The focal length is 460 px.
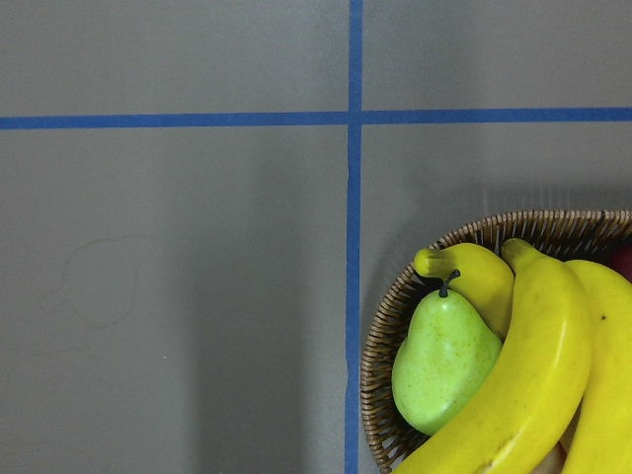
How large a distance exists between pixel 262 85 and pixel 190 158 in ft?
0.26

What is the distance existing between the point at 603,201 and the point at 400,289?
165mm

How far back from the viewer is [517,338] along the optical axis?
243 millimetres

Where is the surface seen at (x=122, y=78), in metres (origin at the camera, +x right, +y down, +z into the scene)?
(-0.154, -0.125, 0.362)

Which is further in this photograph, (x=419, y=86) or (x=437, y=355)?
(x=419, y=86)

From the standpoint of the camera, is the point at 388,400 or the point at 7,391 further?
the point at 7,391

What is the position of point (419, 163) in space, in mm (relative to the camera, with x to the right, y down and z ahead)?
(77, -54, 341)

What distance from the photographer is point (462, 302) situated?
10.71 inches

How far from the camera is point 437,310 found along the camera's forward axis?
269mm

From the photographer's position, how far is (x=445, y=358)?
0.26m

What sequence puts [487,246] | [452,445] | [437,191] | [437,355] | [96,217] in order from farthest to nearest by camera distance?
[96,217]
[437,191]
[487,246]
[437,355]
[452,445]

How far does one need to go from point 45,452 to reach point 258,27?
37.8cm

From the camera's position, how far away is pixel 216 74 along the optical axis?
35.5 cm

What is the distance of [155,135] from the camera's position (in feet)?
1.18

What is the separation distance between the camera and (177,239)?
35.6cm

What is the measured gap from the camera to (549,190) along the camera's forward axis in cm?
33.3

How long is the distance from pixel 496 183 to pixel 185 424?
0.30 meters

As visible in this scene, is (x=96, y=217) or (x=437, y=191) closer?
(x=437, y=191)

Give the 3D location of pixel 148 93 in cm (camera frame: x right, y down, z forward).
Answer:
(-13.2, -11.2, 36.0)

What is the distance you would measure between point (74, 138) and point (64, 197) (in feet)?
0.16

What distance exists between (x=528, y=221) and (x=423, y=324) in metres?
0.10

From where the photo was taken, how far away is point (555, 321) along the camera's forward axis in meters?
0.23

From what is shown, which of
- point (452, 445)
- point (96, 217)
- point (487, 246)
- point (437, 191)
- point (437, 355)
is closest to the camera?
point (452, 445)
